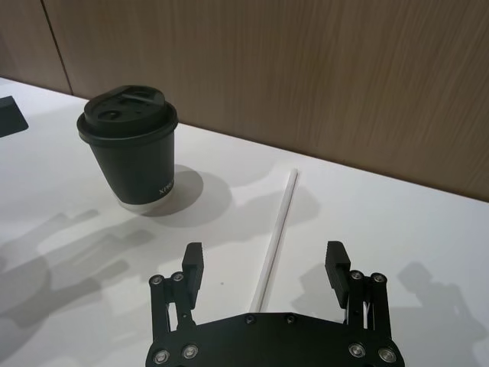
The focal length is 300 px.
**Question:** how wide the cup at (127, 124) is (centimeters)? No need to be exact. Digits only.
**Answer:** 8

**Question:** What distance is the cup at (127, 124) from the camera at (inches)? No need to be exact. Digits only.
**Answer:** 10

